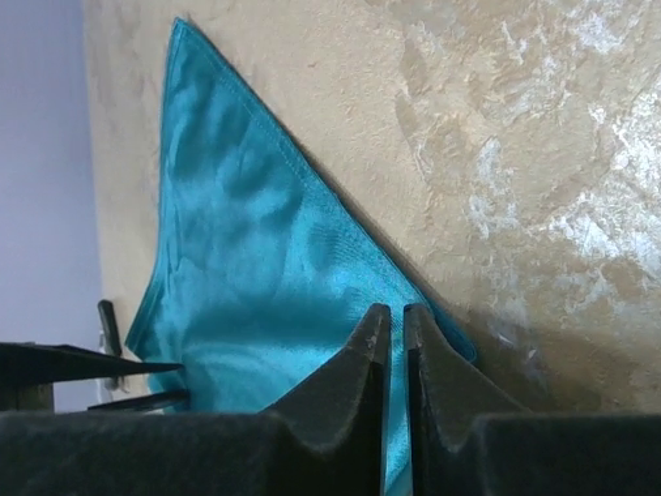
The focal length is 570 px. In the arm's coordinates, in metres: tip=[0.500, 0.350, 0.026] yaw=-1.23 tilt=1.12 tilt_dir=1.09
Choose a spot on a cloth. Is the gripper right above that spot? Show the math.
Cloth: pixel (272, 274)
Spot straight below the gripper: (417, 308)
Gap right in the picture: about -0.091 m
Gap up in the picture: about -0.006 m (measured parallel to the ground, though from here the point appears above the landing spot)
Picture right, in the arm's axes = (cos(yaw), sin(yaw)) = (cos(-1.23), sin(-1.23)) = (0.334, -0.942)
Picture up, in the arm's axes = (-sin(yaw), cos(yaw)) = (0.942, 0.334)
Move = gap right * picture right + gap up * picture up = -0.091 * (0.334, -0.942) + (-0.006) * (0.942, 0.334) = (-0.036, 0.084) m
Goal = tip + move = (0.500, 0.350) + (-0.036, 0.084) = (0.464, 0.434) m
Length of the move = sqrt((-0.036)^2 + 0.084^2) = 0.091 m
Lined up (within 0.02 m)? 0.091 >= 0.02, so no
